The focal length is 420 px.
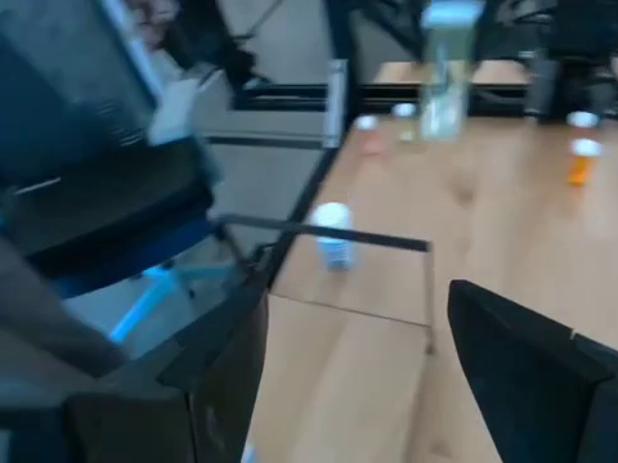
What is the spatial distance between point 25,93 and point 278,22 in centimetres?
237.1

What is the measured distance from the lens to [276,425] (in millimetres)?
388

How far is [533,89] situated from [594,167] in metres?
0.177

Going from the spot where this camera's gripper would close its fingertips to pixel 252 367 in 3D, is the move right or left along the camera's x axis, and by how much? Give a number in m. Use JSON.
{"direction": "left", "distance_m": 0.027}

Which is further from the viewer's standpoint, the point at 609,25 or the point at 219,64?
the point at 219,64

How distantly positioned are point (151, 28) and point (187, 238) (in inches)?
78.80

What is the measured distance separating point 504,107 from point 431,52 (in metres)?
0.548

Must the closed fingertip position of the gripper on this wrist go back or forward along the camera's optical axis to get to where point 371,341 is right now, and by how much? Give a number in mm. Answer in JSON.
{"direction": "forward", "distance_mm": 315}

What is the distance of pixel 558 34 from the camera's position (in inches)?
22.74

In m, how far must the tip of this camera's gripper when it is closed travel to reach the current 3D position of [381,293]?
0.414

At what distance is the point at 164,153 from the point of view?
121.6cm

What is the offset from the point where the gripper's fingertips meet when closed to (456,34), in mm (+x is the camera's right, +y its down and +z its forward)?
(54, -111, 83)

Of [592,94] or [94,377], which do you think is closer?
[592,94]

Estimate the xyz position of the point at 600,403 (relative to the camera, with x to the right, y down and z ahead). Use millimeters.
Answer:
(41, 24, 56)

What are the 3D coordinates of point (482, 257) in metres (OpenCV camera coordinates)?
(0.217, 0.033, 0.510)

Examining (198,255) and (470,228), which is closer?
(470,228)

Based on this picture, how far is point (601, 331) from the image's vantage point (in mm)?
415

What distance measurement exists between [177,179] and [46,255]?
0.373 metres

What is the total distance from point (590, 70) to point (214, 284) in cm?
136.3

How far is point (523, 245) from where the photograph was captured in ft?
1.662

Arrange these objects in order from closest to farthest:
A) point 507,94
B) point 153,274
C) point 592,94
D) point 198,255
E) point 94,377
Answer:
point 592,94 → point 507,94 → point 94,377 → point 153,274 → point 198,255

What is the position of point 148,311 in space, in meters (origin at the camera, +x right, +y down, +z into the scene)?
(-0.605, 0.304, 1.594)

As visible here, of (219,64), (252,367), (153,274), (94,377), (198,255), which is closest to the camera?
(252,367)

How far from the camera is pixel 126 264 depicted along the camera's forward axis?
1.153 m

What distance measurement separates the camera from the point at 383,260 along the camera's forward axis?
0.544 meters

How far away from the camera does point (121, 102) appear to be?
48.21 inches

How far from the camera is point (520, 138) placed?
635 millimetres
